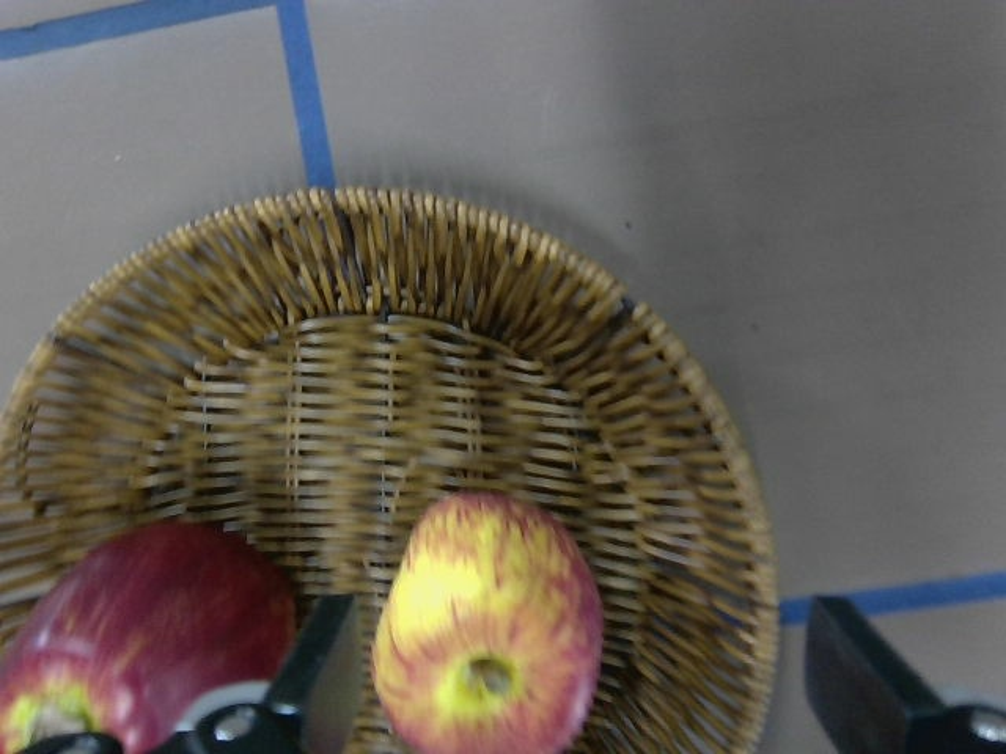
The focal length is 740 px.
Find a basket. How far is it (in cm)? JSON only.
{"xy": [316, 362], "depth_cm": 25.3}
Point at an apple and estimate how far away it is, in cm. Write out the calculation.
Position in the image: (491, 627)
Endpoints: (379, 622), (601, 622)
Size in pixels = 601 - 379 = 222 px
Physical size ≈ 6.1 cm
Depth = focal length · physical size / size in pixels = 740 · 6.1 / 222 = 20.3 cm
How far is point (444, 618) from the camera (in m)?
0.190
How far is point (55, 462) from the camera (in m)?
0.237
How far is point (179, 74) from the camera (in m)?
0.247
